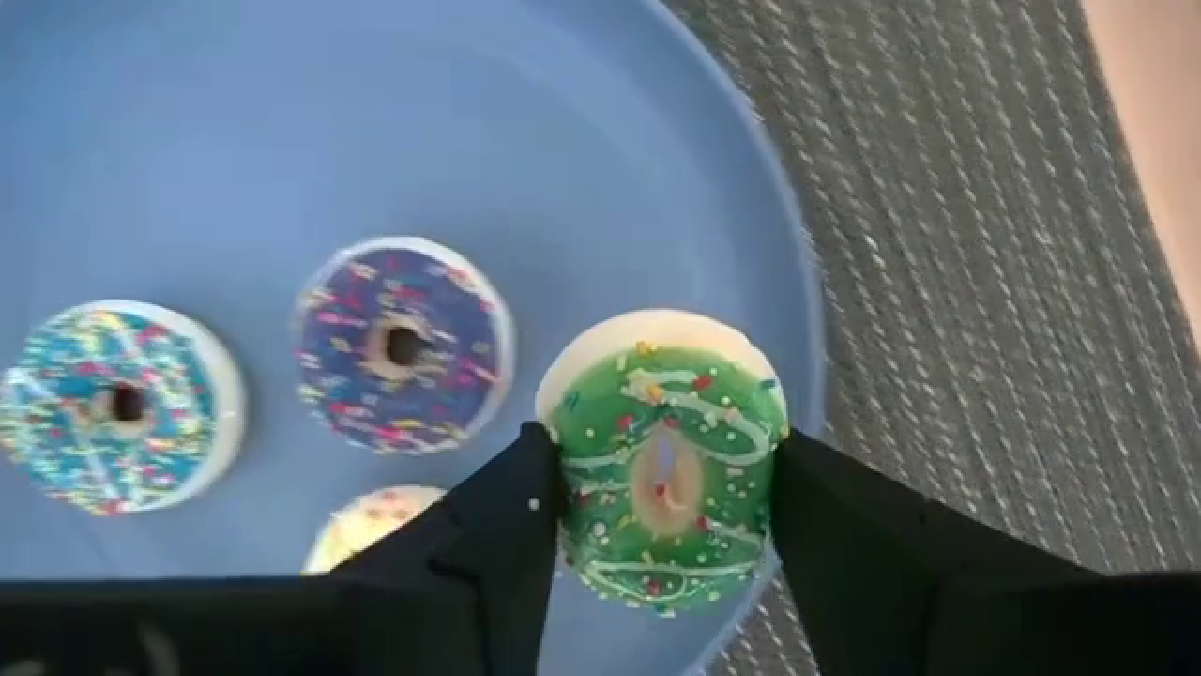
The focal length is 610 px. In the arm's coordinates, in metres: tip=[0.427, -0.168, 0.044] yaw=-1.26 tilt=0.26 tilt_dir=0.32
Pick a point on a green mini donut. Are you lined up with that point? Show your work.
Green mini donut: at (665, 460)
Where the gripper would land: (664, 451)
Error right in the image ≈ -0.001 m
Error up in the image ≈ 0.003 m
Image right, in the arm's axes = (cos(yaw), sin(yaw)) = (cos(-1.26), sin(-1.26)) = (0.306, -0.952)
Image up, in the arm's axes = (-sin(yaw), cos(yaw)) = (0.952, 0.306)
Move = error right × image right + error up × image up = -0.001 × (0.306, -0.952) + 0.003 × (0.952, 0.306) = (0.003, 0.002) m
New position = tip + move = (0.427, -0.168) + (0.003, 0.002) = (0.430, -0.166) m
Distance to move = √(0.003² + 0.002²) = 0.004 m
Lined up (within 0.02 m)? 0.004 < 0.02, so yes
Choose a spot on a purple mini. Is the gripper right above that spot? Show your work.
Purple mini: at (400, 348)
Where the gripper would land: (664, 451)
Error right in the image ≈ -0.053 m
Error up in the image ≈ 0.016 m
Image right, in the arm's axes = (cos(yaw), sin(yaw)) = (cos(-1.26), sin(-1.26)) = (0.306, -0.952)
Image up, in the arm's axes = (-sin(yaw), cos(yaw)) = (0.952, 0.306)
Move = error right × image right + error up × image up = -0.053 × (0.306, -0.952) + 0.016 × (0.952, 0.306) = (-0.001, 0.055) m
New position = tip + move = (0.427, -0.168) + (-0.001, 0.055) = (0.426, -0.113) m
Distance to move = √((-0.001)² + 0.055²) = 0.055 m
Lined up (within 0.02 m)? 0.055 ≥ 0.02, so no
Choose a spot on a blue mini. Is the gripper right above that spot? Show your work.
Blue mini: at (115, 406)
Where the gripper would land: (664, 451)
Error right in the image ≈ -0.117 m
Error up in the image ≈ 0.003 m
Image right, in the arm's axes = (cos(yaw), sin(yaw)) = (cos(-1.26), sin(-1.26)) = (0.306, -0.952)
Image up, in the arm's axes = (-sin(yaw), cos(yaw)) = (0.952, 0.306)
Move = error right × image right + error up × image up = -0.117 × (0.306, -0.952) + 0.003 × (0.952, 0.306) = (-0.033, 0.112) m
New position = tip + move = (0.427, -0.168) + (-0.033, 0.112) = (0.394, -0.056) m
Distance to move = √((-0.033)² + 0.112²) = 0.117 m
Lined up (within 0.02 m)? 0.117 ≥ 0.02, so no
